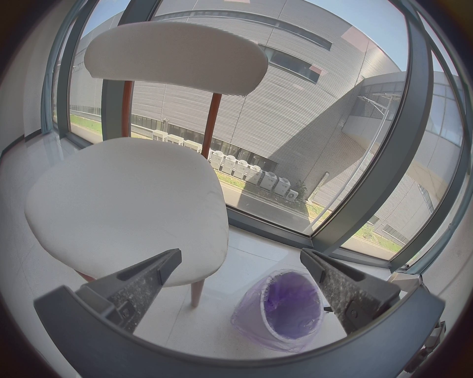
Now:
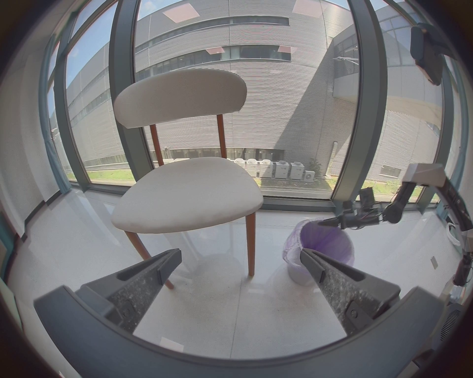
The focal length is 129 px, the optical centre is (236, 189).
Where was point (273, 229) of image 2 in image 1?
[237, 254]
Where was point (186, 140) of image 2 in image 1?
[172, 116]
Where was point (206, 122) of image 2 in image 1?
[202, 102]
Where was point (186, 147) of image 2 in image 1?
[170, 125]
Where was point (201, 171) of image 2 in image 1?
[152, 167]
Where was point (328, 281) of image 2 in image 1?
on the gripper
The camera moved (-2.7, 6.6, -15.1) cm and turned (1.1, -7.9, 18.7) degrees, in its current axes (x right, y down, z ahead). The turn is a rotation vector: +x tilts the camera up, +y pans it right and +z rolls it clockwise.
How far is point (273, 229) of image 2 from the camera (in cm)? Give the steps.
Same point in image 1: (237, 254)
Lens distortion: too large to triangulate
Estimated depth ≈ 73.4 cm
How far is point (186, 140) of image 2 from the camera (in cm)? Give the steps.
Same point in image 1: (172, 116)
Lens distortion: too large to triangulate
Estimated depth ≈ 79.1 cm
